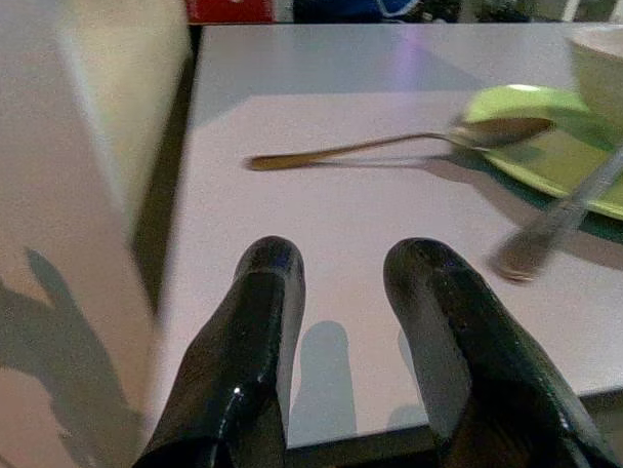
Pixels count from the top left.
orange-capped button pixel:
No orange-capped button visible
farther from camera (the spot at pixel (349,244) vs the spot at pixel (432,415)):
The spot at pixel (349,244)
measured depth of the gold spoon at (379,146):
11 in
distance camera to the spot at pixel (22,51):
8 in
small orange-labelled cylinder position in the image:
Small orange-labelled cylinder not visible
